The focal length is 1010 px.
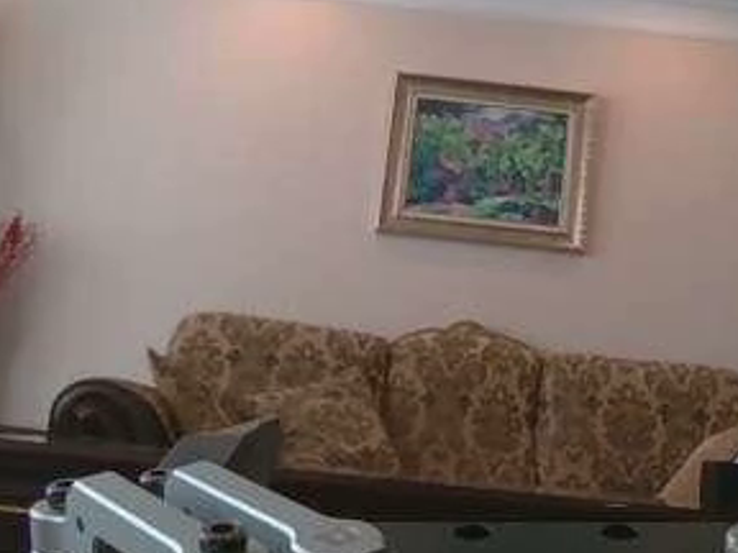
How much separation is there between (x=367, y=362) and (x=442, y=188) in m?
0.791

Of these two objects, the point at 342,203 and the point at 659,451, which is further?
the point at 342,203

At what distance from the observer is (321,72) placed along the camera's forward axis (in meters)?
3.950

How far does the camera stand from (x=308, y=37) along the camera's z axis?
3980mm

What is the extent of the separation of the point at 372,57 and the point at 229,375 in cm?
138.6

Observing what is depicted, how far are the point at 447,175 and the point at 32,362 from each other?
5.476 ft

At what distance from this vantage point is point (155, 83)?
13.061ft

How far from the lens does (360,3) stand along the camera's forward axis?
3.994m

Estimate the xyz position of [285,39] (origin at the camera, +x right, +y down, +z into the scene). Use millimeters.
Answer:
(-327, -945, 3983)

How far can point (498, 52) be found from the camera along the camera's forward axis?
392.4 centimetres

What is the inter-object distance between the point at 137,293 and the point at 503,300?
53.53 inches

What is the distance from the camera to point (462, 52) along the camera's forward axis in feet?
12.903

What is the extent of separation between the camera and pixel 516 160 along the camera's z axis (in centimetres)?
383.0

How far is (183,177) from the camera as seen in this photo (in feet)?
12.806

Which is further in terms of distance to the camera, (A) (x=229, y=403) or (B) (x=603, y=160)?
(B) (x=603, y=160)

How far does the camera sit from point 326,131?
3.907m

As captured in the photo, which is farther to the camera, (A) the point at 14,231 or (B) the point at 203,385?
(A) the point at 14,231

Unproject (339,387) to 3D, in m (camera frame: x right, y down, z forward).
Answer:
(-0.090, 0.358, 3.325)

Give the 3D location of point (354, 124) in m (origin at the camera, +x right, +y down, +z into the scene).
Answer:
(-0.051, -0.597, 3.904)

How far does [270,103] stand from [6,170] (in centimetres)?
102.8

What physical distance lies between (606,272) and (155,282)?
5.535ft
